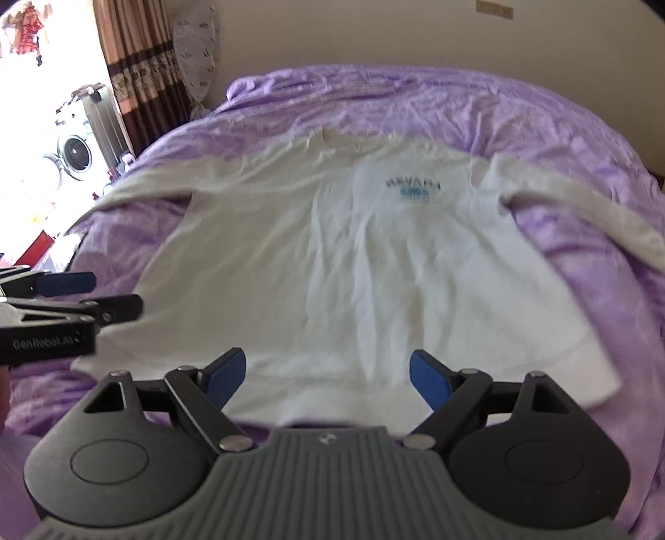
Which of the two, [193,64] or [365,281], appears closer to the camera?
[365,281]

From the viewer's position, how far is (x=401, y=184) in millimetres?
503

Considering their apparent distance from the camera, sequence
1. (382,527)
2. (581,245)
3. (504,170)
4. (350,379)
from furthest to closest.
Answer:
(504,170), (581,245), (350,379), (382,527)

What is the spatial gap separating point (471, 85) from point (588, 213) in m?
0.857

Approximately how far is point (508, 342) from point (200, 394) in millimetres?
248

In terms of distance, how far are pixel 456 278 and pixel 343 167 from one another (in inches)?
13.33

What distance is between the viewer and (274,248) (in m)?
0.399

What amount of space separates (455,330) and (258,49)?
2.213 m

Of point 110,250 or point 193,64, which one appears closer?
point 110,250

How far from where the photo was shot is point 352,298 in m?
0.334

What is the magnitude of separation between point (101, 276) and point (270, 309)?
9.25 inches

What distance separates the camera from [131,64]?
1.131 m

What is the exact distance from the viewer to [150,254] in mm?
371

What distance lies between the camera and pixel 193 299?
0.347 meters

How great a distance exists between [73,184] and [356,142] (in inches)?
94.19

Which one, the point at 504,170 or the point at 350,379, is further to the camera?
the point at 504,170

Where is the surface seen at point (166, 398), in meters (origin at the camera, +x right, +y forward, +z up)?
(-0.048, 0.079, -0.035)

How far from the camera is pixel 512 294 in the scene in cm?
26.9

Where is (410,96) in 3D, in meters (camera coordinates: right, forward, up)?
(0.267, 0.857, 0.591)

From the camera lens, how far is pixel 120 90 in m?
1.177

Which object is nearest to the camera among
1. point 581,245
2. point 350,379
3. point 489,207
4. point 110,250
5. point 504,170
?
point 350,379

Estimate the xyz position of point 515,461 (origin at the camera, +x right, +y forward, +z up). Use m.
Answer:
(0.037, 0.046, -0.036)

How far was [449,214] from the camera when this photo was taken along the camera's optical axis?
429 mm
